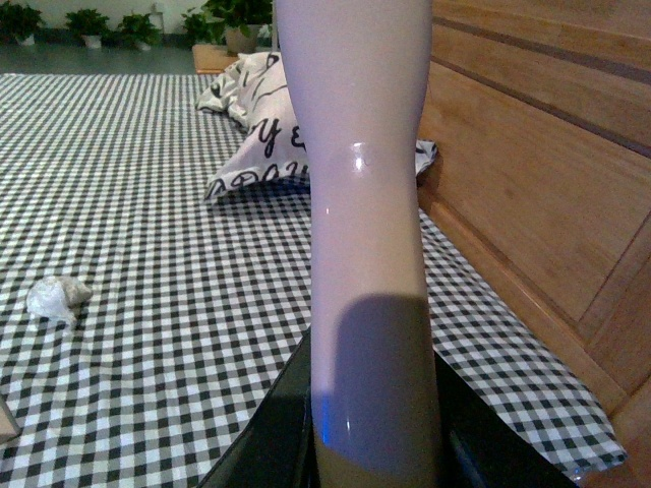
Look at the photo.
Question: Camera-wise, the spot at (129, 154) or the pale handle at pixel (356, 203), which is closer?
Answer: The pale handle at pixel (356, 203), by the look of it.

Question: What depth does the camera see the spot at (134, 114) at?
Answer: The depth is 106.4 cm.

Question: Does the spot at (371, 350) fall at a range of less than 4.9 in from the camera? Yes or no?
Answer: yes

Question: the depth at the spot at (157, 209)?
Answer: Somewhere near 68.8 cm.

